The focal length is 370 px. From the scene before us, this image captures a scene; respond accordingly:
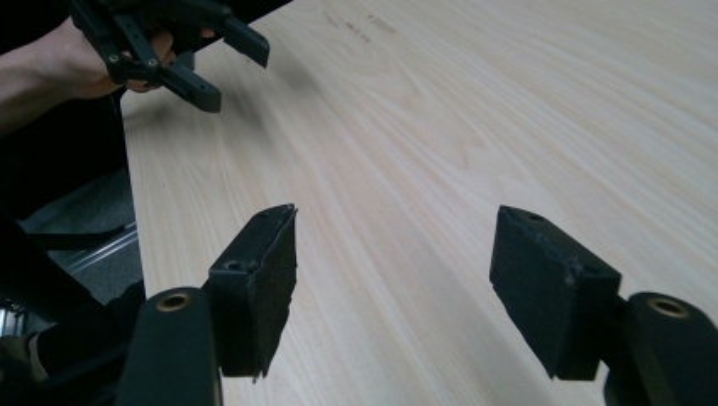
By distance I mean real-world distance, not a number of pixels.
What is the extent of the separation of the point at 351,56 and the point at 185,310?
33.5 cm

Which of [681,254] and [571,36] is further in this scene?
[571,36]

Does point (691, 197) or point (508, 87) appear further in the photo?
point (508, 87)

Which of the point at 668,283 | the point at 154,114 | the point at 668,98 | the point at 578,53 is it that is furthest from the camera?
the point at 154,114

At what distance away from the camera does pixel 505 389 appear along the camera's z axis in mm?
174

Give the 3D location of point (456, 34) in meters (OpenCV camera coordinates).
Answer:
(0.090, -0.154, 0.332)

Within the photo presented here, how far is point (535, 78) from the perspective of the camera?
0.278m

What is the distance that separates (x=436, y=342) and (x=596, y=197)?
0.418ft

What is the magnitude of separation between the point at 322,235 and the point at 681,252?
0.200 m

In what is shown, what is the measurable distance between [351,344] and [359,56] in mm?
266

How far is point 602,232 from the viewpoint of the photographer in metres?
0.203

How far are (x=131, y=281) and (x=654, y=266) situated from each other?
132.5 cm

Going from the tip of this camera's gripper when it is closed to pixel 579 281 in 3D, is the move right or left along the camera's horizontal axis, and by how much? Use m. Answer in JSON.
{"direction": "right", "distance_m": 0.033}

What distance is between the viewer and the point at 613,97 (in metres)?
0.250

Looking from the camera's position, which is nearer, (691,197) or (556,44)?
(691,197)

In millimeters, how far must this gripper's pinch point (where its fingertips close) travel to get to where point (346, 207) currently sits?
147

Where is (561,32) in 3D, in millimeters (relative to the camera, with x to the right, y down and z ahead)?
(167, -140, 298)

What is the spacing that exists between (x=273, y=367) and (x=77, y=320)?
283 millimetres

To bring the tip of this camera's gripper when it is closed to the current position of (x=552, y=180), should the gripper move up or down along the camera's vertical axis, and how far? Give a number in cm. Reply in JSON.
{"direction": "up", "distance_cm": 2.3}

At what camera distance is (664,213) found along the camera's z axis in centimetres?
19.9

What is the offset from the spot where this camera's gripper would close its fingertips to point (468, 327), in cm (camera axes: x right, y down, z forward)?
(5.0, 5.7, 8.2)

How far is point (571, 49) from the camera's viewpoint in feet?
0.936

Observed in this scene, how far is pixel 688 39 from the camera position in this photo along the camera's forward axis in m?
0.261

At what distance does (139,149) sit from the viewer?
0.363m

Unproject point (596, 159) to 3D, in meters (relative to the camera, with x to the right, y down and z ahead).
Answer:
(0.149, -0.028, 0.228)

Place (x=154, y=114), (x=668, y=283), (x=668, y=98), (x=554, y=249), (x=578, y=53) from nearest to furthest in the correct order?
(x=554, y=249) < (x=668, y=283) < (x=668, y=98) < (x=578, y=53) < (x=154, y=114)

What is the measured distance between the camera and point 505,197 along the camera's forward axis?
9.06 inches
